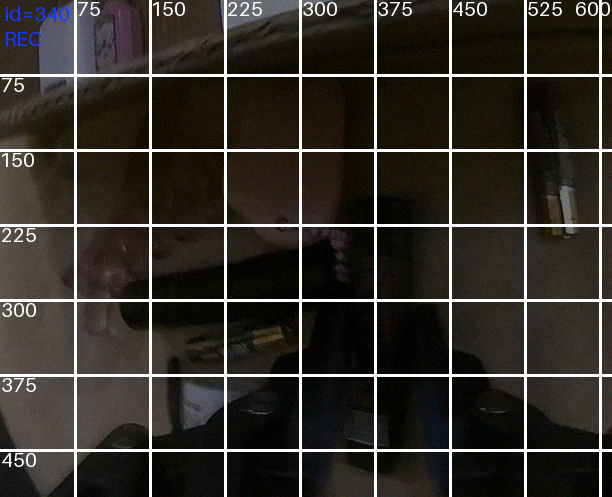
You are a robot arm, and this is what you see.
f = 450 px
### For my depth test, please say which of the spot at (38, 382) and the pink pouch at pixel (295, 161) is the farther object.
spot at (38, 382)

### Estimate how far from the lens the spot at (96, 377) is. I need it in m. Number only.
0.188

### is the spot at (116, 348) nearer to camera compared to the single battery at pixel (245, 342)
No.

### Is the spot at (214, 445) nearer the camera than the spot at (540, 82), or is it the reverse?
spot at (214, 445)

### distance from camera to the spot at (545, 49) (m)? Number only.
0.098

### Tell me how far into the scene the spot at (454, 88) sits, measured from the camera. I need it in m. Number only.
0.111

